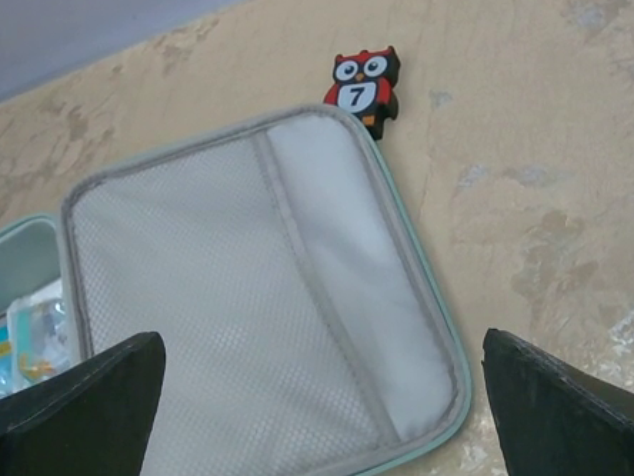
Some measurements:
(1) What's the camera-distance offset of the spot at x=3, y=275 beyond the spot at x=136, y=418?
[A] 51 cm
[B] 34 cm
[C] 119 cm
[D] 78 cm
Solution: [B]
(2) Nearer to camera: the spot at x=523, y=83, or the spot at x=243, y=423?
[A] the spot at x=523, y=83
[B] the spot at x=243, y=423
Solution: [B]
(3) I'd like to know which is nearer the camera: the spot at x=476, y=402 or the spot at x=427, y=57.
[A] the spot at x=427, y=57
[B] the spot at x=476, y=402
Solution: [B]
